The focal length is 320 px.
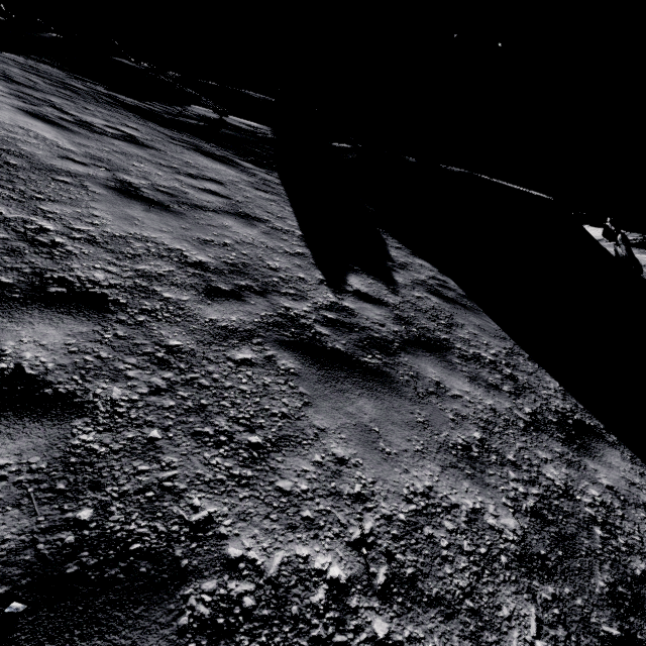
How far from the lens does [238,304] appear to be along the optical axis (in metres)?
3.55

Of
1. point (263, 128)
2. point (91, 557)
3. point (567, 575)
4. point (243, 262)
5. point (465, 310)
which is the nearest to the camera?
point (91, 557)

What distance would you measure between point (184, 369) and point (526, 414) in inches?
153

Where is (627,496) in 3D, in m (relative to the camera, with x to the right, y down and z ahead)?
(3.12, 1.77, 3.31)

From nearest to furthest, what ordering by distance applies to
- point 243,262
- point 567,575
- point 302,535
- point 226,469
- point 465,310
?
point 302,535 < point 226,469 < point 567,575 < point 243,262 < point 465,310

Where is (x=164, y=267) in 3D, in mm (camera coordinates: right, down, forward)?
(-1776, -614, 3607)

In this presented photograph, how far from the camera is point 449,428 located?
313 centimetres

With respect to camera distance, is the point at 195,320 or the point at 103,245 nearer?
the point at 195,320

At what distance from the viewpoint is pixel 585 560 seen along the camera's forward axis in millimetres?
2418

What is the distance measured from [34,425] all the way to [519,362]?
587 cm

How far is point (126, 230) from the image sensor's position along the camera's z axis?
4.02m

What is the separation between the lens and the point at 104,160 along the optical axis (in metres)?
5.98

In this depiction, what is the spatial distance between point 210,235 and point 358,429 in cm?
369

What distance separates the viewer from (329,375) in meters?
3.10

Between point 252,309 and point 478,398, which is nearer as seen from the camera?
point 252,309

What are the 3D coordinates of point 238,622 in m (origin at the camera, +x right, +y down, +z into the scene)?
(-0.37, 1.32, 1.43)

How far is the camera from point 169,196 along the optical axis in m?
5.64

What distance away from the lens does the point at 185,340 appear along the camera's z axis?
2.77m

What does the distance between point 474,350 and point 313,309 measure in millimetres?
2653

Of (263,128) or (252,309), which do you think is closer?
(252,309)

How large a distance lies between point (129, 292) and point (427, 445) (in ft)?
9.98

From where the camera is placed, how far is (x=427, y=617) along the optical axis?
172 cm

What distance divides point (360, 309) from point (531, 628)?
11.3 feet
